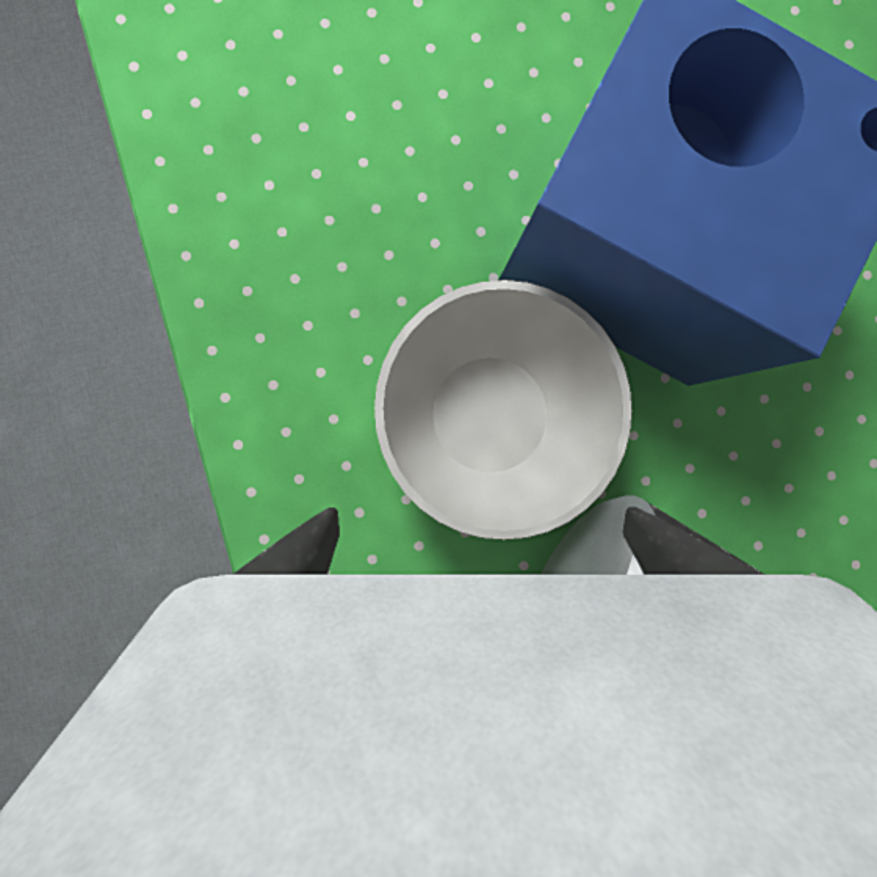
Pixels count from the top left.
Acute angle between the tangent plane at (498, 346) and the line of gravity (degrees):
49
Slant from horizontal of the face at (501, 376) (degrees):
0
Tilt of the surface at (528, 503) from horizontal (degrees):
62
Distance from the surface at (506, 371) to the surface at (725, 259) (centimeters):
9.0
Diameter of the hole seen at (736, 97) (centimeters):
4.2
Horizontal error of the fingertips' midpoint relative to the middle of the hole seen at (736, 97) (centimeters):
14.7
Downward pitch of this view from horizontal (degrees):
87
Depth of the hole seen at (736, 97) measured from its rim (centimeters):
3.4
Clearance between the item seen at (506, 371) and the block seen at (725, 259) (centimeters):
0.6
